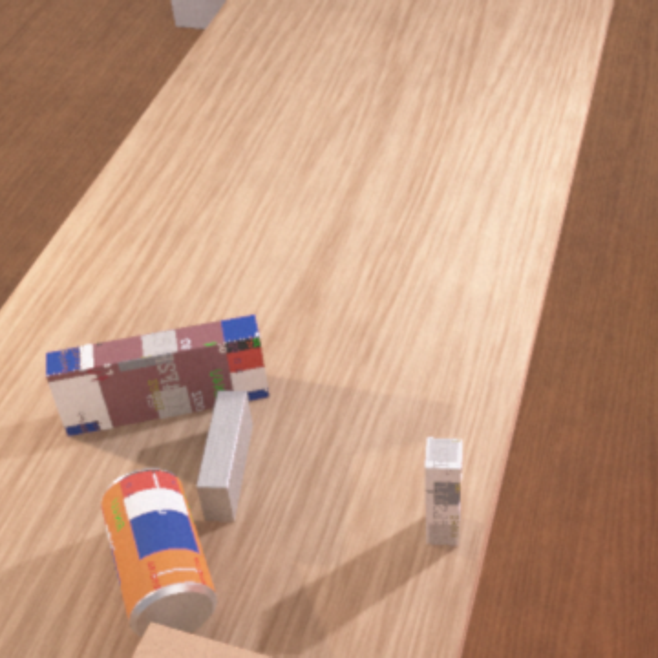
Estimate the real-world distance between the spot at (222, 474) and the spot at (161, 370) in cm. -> 12.2
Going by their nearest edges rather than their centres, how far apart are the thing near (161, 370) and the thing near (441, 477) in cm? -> 19.4
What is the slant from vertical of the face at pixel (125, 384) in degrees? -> 0
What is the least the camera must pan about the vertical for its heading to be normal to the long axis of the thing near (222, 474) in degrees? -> 85
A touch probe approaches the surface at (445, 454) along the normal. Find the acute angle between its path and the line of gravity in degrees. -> 0
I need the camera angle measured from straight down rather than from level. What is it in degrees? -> 46
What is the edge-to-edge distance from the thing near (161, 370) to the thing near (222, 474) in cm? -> 2.3
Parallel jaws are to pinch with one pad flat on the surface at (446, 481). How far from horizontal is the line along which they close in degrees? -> 0
